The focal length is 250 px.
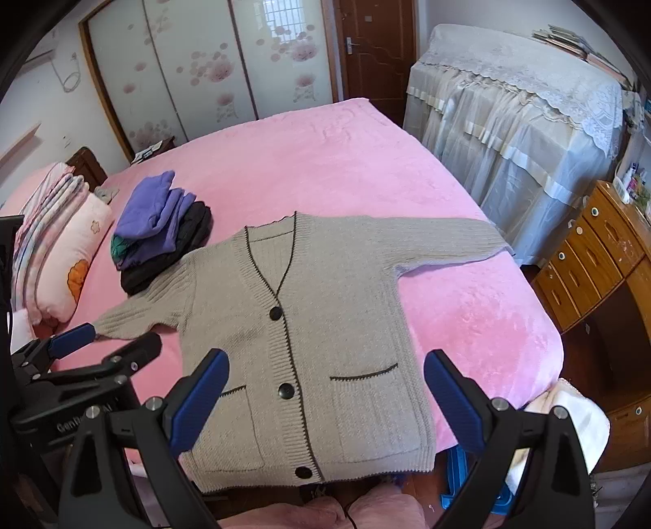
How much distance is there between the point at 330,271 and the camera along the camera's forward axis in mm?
551

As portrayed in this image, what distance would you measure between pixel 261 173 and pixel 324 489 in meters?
1.179

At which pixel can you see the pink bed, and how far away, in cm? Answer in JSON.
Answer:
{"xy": [325, 162], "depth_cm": 83.5}

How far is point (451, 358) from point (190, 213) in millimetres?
750

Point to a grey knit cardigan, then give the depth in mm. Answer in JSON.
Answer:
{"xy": [325, 321], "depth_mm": 485}

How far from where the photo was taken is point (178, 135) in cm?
174.1

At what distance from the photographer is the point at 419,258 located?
0.531m

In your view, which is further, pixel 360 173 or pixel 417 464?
pixel 360 173

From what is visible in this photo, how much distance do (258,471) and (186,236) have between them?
58.3cm

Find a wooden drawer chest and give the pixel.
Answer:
(602, 260)

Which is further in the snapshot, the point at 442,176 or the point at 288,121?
the point at 288,121

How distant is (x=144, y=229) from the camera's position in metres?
0.466

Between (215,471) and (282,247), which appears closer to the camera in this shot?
(215,471)

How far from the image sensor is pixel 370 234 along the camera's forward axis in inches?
23.38

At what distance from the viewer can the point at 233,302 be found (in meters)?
0.528

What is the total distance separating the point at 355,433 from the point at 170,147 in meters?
2.347

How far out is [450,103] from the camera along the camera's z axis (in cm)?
104.5

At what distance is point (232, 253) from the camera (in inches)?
24.33

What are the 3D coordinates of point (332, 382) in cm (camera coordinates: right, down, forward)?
(1.1, 18.0, 41.3)

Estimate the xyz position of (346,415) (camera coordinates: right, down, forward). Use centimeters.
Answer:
(3.5, 23.1, 37.7)
